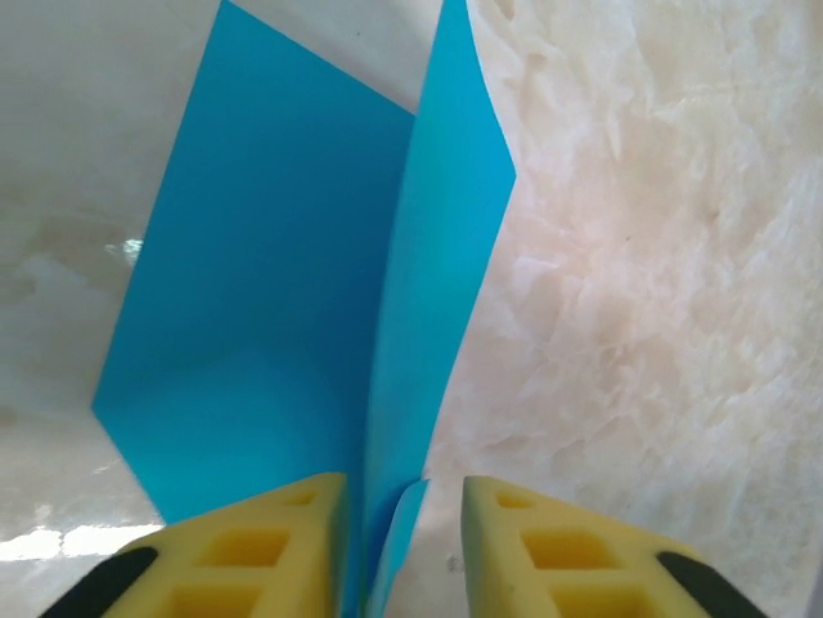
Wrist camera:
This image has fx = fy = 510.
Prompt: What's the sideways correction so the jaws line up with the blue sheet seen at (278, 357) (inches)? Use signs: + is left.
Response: +1.3

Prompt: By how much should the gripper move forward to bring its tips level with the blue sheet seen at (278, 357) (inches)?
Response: 1.5

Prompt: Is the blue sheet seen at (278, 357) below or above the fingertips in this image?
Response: above

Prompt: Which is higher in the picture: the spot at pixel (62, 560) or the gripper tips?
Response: the gripper tips

